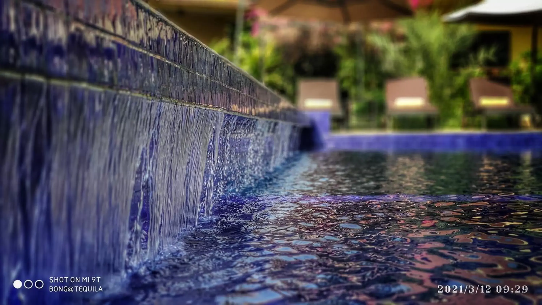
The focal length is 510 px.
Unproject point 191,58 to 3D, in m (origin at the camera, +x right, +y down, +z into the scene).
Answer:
(-0.33, -0.39, 2.11)

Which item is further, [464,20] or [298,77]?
[298,77]

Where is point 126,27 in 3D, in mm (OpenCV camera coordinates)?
(-400, -345, 1396)

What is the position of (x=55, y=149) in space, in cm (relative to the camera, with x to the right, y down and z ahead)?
(-47, -1, 109)

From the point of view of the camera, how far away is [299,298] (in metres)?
1.32

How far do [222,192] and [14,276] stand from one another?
2087 mm

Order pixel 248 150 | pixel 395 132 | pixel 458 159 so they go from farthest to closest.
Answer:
pixel 395 132, pixel 458 159, pixel 248 150

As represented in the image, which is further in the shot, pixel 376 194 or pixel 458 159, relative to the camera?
pixel 458 159

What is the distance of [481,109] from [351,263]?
875 cm

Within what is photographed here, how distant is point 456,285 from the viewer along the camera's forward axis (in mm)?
1410

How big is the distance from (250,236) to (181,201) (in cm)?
36

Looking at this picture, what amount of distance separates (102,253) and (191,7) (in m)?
12.5

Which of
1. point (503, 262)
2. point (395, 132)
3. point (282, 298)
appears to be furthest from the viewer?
point (395, 132)

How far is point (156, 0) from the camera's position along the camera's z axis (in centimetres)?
276

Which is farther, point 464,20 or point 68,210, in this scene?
point 464,20

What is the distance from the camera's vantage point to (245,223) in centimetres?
228

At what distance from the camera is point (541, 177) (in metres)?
3.95

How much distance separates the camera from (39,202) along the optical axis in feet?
3.51

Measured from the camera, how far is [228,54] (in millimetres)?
12672

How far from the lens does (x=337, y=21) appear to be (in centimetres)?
1062

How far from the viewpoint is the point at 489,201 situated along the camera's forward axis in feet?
9.14

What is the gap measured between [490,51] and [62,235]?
1224 cm

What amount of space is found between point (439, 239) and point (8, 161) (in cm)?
151
